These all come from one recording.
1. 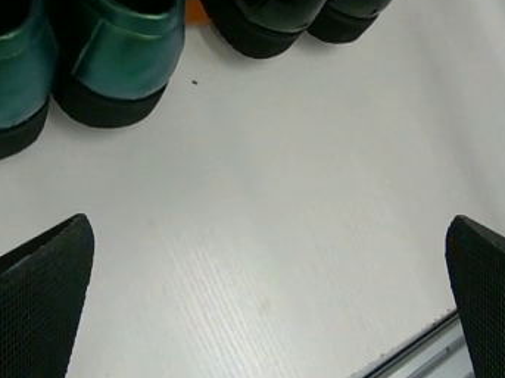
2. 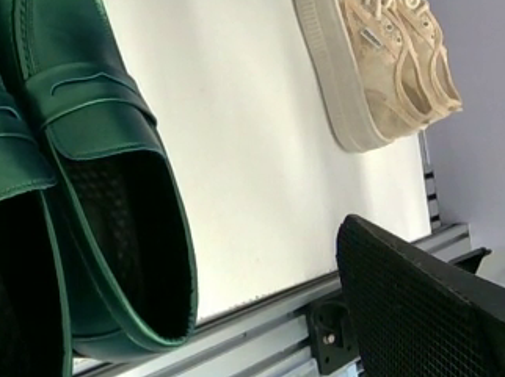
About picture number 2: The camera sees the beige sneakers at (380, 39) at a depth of 24.3 inches.
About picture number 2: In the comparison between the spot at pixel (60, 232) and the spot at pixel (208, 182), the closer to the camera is the spot at pixel (60, 232).
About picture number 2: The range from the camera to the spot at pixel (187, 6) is 19.8 inches.
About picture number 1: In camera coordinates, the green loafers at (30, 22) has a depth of 10.6 inches.
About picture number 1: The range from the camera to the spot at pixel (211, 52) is 18.2 inches.
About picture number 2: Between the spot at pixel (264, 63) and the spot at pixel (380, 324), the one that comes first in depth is the spot at pixel (380, 324).
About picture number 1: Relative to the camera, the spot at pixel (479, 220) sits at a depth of 21.6 inches.
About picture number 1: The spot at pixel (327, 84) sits 20.0 inches from the camera.
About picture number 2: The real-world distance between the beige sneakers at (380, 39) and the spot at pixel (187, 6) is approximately 8.3 inches.
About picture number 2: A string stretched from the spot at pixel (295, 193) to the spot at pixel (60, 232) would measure 12.9 inches.
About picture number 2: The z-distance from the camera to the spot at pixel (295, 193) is 23.9 inches.
